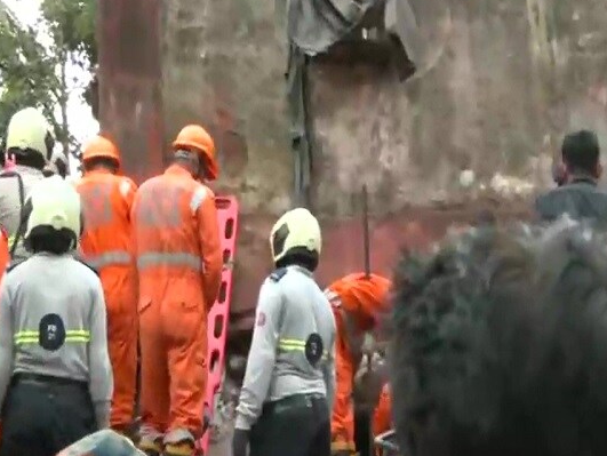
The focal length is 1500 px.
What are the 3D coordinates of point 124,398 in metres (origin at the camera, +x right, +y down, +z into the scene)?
(-0.94, 0.90, 7.98)

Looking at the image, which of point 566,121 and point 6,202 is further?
point 566,121

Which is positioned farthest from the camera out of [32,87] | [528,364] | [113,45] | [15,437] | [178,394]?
[32,87]

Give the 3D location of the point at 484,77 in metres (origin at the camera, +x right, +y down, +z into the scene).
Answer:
(1.35, -1.13, 11.20)

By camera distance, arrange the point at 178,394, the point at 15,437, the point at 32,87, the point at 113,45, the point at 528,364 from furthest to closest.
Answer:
the point at 32,87 > the point at 113,45 > the point at 178,394 > the point at 15,437 > the point at 528,364

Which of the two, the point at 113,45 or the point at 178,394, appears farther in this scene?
the point at 113,45

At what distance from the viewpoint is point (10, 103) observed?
68.9 feet

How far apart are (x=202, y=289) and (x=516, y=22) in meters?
4.55

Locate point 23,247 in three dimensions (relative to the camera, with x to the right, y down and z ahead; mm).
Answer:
(-1240, 90, 6826)

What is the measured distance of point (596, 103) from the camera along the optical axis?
1133 cm

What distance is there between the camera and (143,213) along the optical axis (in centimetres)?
791

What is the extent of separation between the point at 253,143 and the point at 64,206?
14.5 feet

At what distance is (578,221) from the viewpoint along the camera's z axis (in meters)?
1.43

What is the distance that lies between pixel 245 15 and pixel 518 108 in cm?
214

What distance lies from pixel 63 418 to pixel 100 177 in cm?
229

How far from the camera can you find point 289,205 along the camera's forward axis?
417 inches

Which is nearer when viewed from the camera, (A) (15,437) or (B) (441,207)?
(A) (15,437)

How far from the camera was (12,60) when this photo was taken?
2164 centimetres

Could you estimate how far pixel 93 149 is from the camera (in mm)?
8516

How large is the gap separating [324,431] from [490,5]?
5614 mm

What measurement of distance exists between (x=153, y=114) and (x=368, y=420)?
10.0 feet

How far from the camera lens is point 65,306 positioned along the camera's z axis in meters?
6.14

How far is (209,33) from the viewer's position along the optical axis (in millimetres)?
10828
